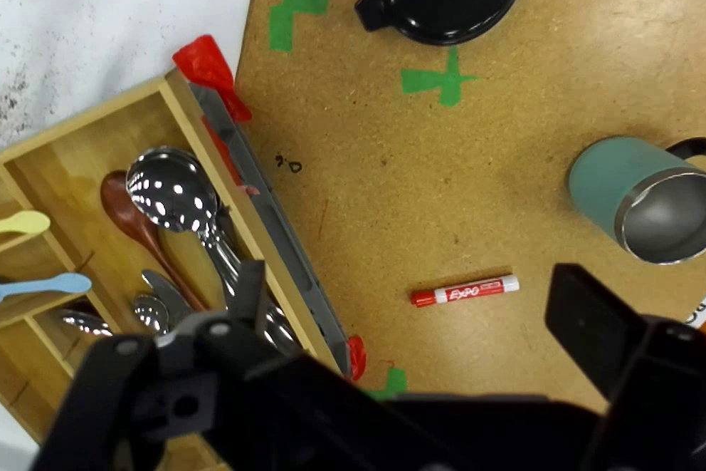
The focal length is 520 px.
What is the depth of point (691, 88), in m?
0.507
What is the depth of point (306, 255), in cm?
59.3
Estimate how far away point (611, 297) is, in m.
0.132
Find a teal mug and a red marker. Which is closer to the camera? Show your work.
Teal mug: at (615, 179), depth ≈ 47.2 cm
Red marker: at (465, 291), depth ≈ 59.4 cm
Depths: 47.2 < 59.4
Closer: teal mug
